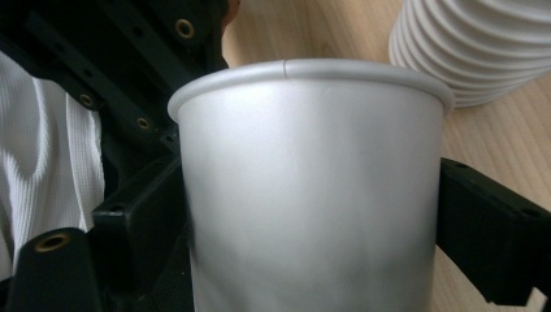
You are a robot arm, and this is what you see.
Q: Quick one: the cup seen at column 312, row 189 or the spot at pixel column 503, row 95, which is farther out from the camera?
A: spot at pixel column 503, row 95
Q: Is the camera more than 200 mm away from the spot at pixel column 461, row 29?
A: No
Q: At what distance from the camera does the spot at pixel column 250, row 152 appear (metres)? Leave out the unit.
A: 0.063
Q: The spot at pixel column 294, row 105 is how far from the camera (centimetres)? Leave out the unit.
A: 6.0
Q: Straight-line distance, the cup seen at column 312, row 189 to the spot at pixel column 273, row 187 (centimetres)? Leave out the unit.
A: 0.9
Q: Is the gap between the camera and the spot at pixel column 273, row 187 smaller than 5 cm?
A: No
